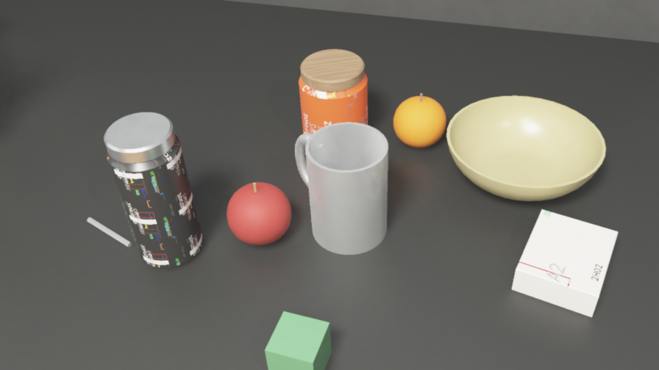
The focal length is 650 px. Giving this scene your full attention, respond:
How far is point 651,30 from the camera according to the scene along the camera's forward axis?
2.980ft

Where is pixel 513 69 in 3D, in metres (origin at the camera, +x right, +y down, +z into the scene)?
(0.248, -0.156, 0.879)

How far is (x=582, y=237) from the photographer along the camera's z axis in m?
0.599

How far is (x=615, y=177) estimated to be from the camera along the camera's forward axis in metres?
0.703

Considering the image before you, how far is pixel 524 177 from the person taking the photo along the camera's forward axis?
70.4 centimetres

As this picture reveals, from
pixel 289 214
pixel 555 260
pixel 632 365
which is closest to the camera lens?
pixel 632 365

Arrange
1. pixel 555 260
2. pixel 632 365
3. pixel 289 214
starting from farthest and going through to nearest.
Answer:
pixel 289 214 > pixel 555 260 > pixel 632 365

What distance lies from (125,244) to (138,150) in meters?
0.154

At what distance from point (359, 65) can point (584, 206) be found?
277 millimetres

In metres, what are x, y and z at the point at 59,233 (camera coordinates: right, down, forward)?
(-0.279, 0.050, 0.676)

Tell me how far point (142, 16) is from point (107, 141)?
1.861ft

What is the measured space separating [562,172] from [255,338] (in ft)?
1.222

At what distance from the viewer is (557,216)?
622 millimetres

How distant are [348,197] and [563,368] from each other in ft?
0.747

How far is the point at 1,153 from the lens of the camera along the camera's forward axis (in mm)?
786

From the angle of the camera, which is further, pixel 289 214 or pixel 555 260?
pixel 289 214

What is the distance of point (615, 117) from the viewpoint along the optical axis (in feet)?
2.580

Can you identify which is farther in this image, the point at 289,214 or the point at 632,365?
the point at 289,214

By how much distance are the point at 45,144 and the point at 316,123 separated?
340 millimetres

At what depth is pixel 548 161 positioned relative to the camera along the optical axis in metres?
0.722

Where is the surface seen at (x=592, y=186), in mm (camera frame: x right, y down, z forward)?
(279, 1, 694)

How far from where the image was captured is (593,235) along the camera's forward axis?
23.65 inches

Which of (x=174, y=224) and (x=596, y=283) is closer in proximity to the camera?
(x=596, y=283)
